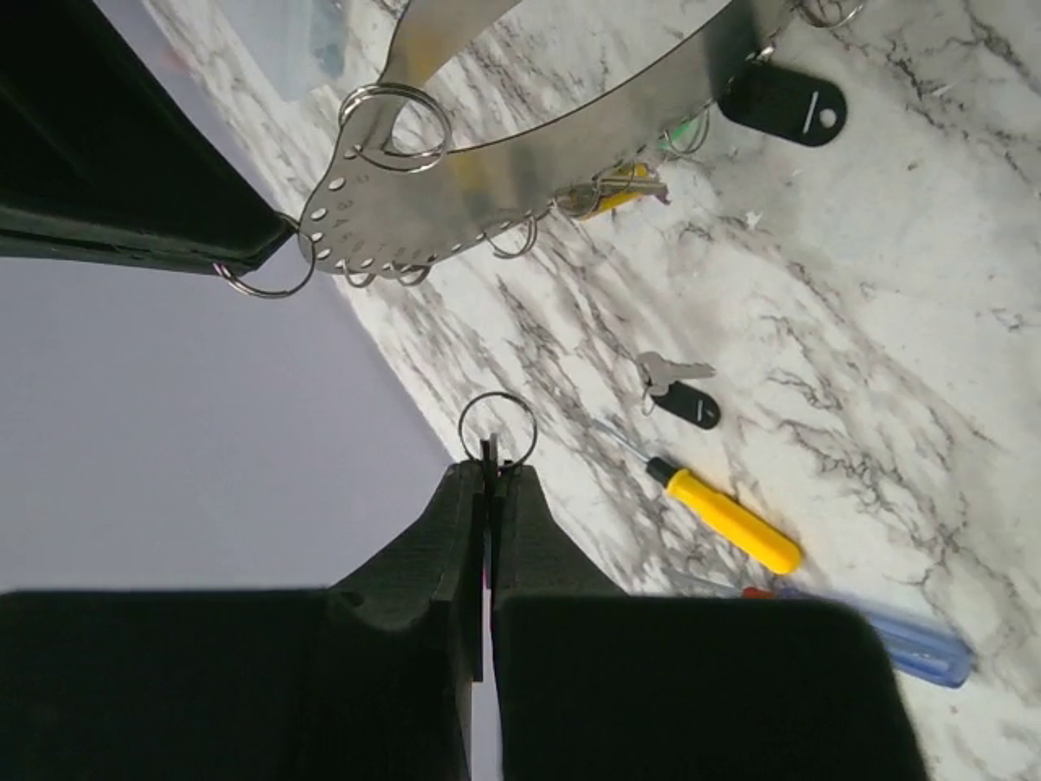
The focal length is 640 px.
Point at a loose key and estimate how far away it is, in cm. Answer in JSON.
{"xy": [680, 396], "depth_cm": 34.8}
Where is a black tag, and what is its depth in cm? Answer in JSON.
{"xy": [781, 101], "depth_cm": 22.0}
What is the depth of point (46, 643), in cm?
3.2
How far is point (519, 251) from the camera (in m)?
0.398
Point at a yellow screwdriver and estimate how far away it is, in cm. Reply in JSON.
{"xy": [724, 518], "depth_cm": 36.0}
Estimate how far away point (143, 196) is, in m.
0.133
